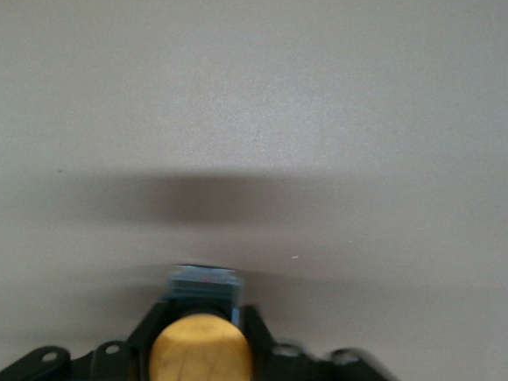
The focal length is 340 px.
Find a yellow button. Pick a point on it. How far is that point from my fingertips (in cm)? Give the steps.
Where the fingertips would meet: pixel (207, 323), depth ≈ 16.4 cm
Yellow button: pixel (201, 365), depth ≈ 11.4 cm
Forward = object depth - fingertip depth = 11.4 - 16.4 = -5.0 cm
Right of the fingertips ≈ 0.1 cm
Down from the fingertips ≈ -0.4 cm
Straight-line distance = sqrt(forward^2 + right^2 + down^2) = sqrt((-5.0)^2 + 0.1^2 + (-0.4)^2) = 5.0 cm
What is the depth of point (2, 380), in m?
0.093
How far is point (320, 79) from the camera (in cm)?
18.7
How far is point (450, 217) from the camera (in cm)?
19.4
